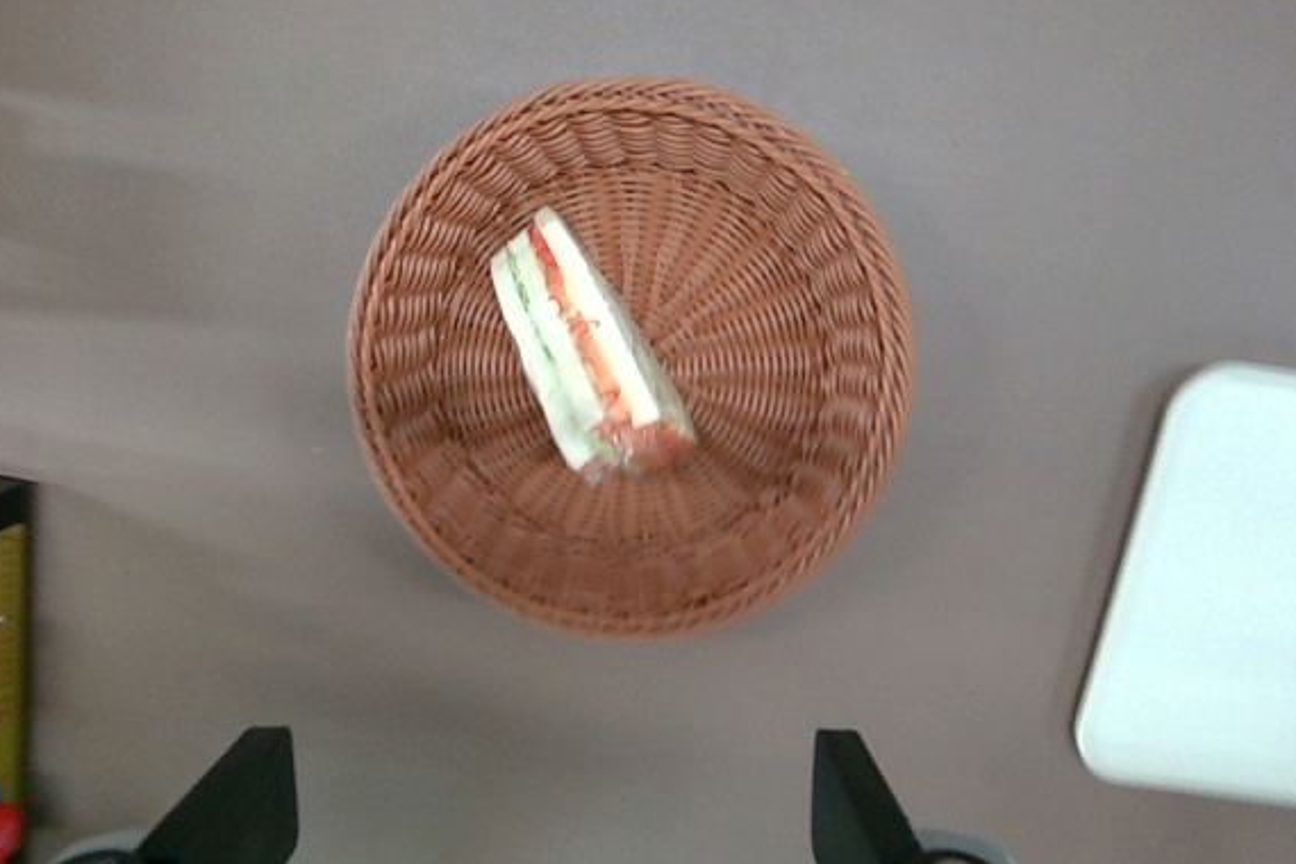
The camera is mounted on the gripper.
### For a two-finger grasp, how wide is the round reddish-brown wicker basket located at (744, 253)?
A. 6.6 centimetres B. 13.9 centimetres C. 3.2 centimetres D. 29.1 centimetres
D

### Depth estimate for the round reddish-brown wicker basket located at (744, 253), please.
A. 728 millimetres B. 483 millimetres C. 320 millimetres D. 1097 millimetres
B

